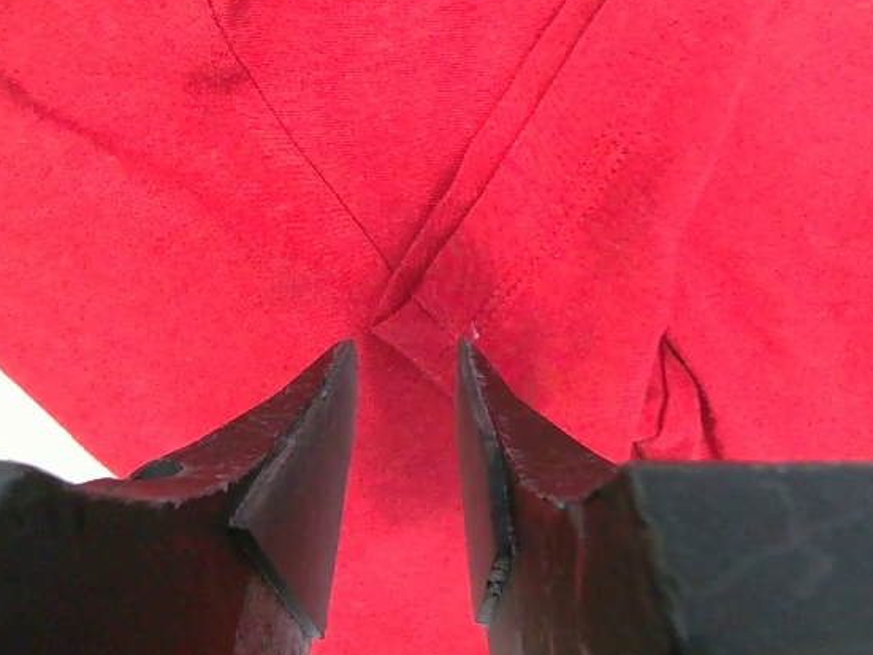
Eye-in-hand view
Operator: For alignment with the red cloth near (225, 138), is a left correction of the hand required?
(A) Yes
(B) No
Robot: A
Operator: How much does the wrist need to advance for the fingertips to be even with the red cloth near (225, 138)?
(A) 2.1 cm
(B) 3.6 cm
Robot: B
